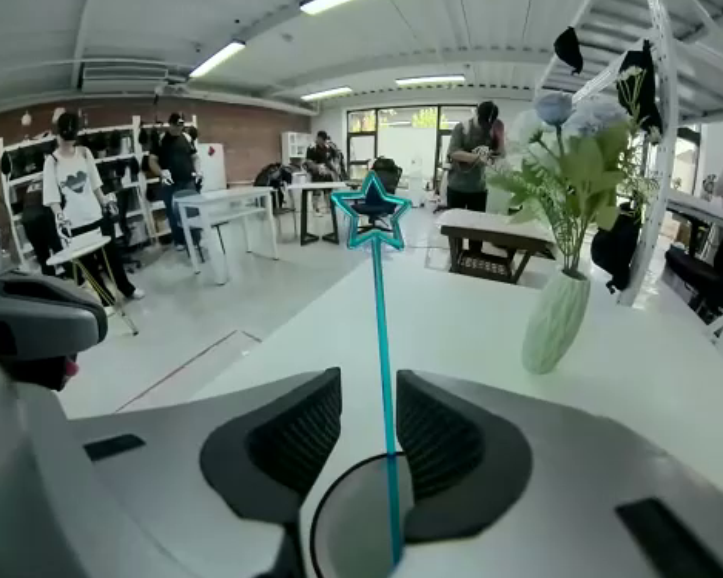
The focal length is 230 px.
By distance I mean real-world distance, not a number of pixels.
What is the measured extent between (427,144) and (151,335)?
6.234 meters

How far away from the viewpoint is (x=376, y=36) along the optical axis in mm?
2406

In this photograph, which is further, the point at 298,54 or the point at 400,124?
the point at 400,124

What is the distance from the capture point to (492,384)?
273 mm

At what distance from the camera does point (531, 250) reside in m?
1.282

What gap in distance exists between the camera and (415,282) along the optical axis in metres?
0.520

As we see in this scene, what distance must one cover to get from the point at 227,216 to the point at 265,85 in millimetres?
4770

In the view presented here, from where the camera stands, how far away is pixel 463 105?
14.262ft

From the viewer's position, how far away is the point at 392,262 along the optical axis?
616 millimetres

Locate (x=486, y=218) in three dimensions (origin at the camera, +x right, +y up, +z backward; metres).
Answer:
(0.998, 0.541, -1.663)

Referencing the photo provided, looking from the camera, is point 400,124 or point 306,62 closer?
point 306,62

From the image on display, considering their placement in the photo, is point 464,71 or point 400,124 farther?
point 400,124

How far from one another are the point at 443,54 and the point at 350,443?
5120 millimetres

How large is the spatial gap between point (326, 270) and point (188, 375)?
168.3 centimetres

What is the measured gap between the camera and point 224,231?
12.094ft

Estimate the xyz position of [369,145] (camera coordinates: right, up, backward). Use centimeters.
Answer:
(19.8, 362.3, -522.1)

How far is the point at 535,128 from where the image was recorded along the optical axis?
0.171 metres
